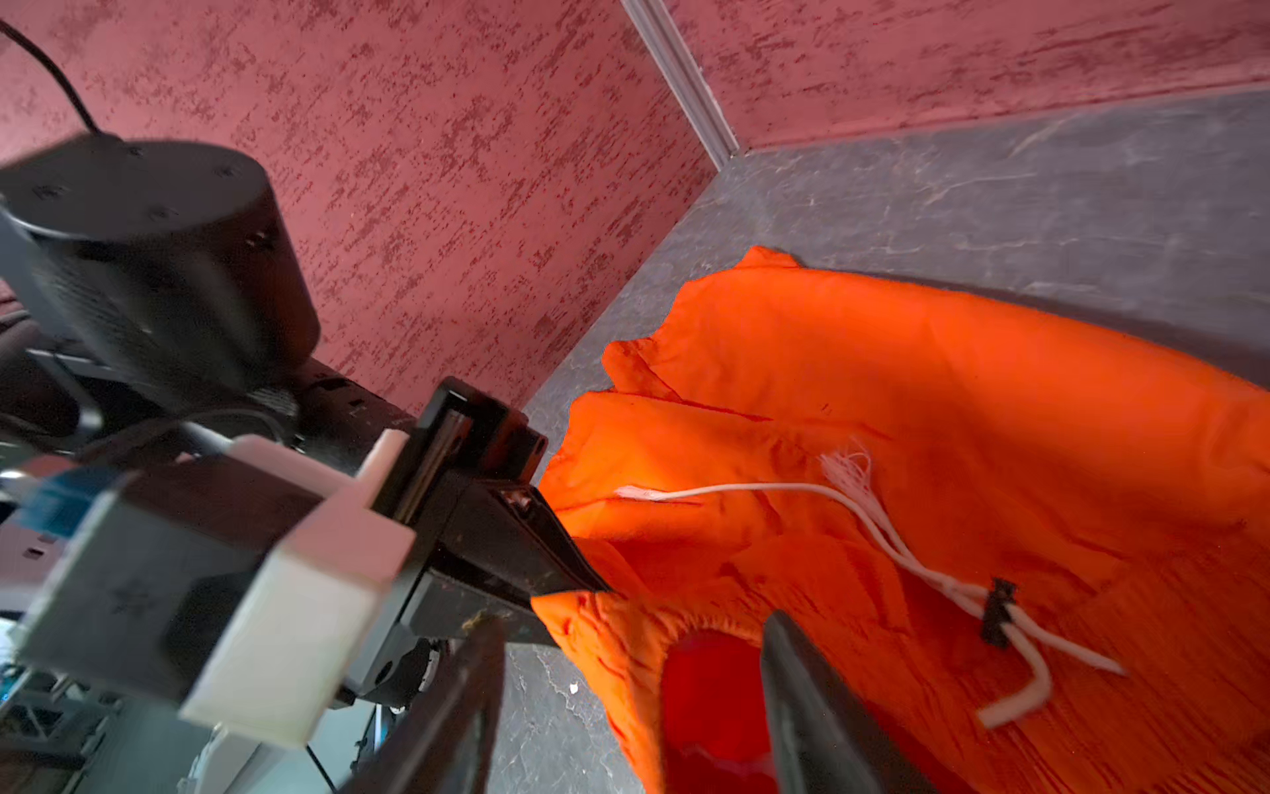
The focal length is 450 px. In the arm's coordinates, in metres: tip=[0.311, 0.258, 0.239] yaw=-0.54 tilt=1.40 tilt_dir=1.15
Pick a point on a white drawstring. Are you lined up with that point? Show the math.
White drawstring: pixel (755, 487)
Where the gripper would land if it went straight down: below the picture
Error right in the picture ≈ -0.015 m
Error up in the picture ≈ 0.172 m
Picture right, in the arm's axes = (cos(yaw), sin(yaw)) = (cos(-0.54), sin(-0.54)) = (0.858, -0.514)
Picture up, in the arm's axes = (-sin(yaw), cos(yaw)) = (0.514, 0.858)
Move = error right × picture right + error up × picture up = -0.015 × (0.858, -0.514) + 0.172 × (0.514, 0.858) = (0.076, 0.155) m
Goal = tip + move = (0.311, 0.258) + (0.076, 0.155) = (0.387, 0.413) m
Length of the move = √(0.076² + 0.155²) = 0.173 m
Lined up (within 0.02 m)? 0.173 ≥ 0.02, so no
